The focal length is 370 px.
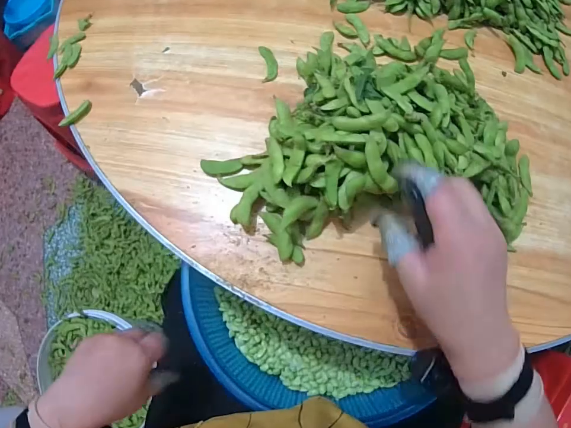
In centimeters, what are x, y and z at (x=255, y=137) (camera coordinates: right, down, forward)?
(-2.9, -7.4, 34.8)

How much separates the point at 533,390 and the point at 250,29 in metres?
0.449

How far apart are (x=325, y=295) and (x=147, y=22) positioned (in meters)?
0.390

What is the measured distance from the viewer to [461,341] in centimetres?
20.4

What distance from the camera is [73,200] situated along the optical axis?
1163 millimetres

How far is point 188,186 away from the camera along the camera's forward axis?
33.7 centimetres

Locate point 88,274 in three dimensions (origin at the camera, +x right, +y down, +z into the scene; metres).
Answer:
(-0.660, 0.203, 1.092)

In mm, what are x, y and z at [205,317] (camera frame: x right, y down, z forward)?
(-105, 137, 463)

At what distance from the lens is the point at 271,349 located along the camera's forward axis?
0.500m

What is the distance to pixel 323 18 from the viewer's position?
388 millimetres

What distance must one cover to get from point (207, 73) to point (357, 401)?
46.8 cm

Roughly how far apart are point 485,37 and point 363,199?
29.6cm

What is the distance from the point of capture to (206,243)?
32.2 cm

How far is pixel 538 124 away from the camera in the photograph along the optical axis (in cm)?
34.7

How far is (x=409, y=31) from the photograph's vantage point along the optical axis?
0.384 metres

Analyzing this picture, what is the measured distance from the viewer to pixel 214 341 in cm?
45.8
